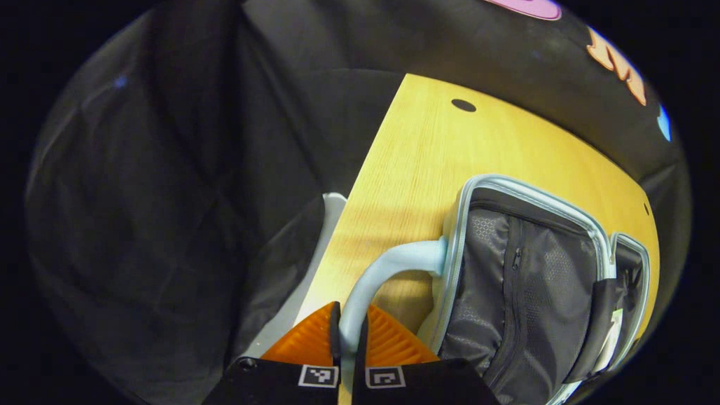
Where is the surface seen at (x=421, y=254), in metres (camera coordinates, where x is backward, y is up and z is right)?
(-0.147, -0.040, 0.043)

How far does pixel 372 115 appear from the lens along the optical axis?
1.863 ft

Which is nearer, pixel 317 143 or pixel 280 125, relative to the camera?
pixel 280 125

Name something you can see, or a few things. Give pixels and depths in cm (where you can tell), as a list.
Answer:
- small pale blue suitcase (522, 290): 15.9 cm
- light tube (610, 339)
- wooden table (424, 164): 27.9 cm

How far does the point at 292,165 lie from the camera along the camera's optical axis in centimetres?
64.0

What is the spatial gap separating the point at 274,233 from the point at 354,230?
0.552 meters

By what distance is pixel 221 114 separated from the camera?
1.141 ft

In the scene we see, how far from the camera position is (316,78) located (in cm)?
47.2

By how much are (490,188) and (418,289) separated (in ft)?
0.406

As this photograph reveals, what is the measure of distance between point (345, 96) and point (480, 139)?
0.365m

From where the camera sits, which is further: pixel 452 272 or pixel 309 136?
pixel 309 136

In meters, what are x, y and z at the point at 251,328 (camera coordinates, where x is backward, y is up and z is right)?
(-0.548, -0.453, -0.347)

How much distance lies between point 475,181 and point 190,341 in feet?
2.172

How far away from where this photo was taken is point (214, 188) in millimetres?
388

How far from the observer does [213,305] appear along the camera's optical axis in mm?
415

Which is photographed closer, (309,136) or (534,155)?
(534,155)

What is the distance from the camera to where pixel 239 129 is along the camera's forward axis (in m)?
0.419

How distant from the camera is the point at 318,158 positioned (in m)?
0.706
